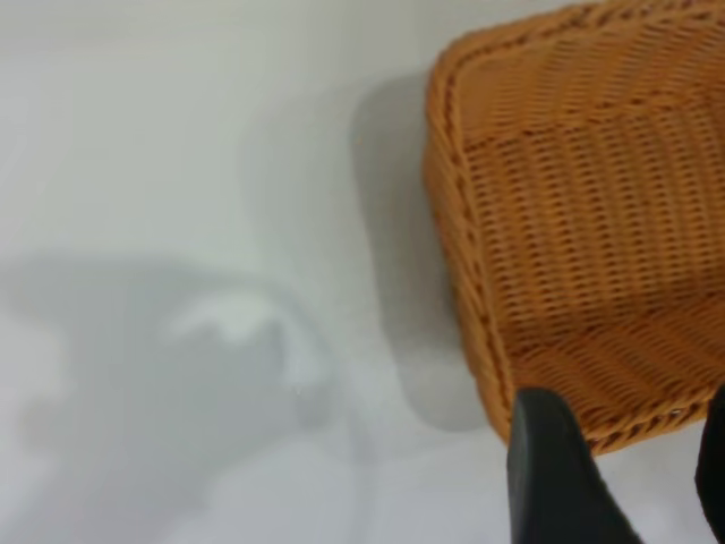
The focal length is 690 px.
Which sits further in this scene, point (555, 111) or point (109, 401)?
point (555, 111)

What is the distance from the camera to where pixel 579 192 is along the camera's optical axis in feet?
1.375

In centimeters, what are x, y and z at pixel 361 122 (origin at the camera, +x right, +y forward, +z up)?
(-0.5, 39.1, 8.9)

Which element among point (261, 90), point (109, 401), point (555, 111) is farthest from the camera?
point (555, 111)

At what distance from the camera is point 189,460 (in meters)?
0.356

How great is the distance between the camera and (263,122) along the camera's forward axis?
37.4 centimetres

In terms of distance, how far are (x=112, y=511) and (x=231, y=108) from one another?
214mm

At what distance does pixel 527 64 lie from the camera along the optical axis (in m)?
0.345

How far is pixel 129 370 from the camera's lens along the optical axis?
13.75 inches

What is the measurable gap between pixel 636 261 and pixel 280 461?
24.4 centimetres

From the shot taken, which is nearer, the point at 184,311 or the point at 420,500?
the point at 184,311

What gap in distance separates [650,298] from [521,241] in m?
0.094

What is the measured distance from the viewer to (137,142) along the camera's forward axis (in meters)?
0.354

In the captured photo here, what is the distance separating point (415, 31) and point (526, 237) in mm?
136

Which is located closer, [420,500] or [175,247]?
[175,247]

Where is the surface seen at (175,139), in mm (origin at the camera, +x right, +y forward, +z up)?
(-101, 360, 73)

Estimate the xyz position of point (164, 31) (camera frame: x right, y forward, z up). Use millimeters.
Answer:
(-105, 360, 128)

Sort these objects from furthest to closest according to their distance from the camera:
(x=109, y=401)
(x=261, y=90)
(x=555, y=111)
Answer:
(x=555, y=111) > (x=261, y=90) > (x=109, y=401)

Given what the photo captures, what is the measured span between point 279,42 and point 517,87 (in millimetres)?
130

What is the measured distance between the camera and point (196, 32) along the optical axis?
1.197ft

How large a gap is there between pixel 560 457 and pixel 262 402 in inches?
11.24

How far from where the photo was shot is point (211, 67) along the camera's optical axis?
14.43 inches

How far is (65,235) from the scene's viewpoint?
34.2cm
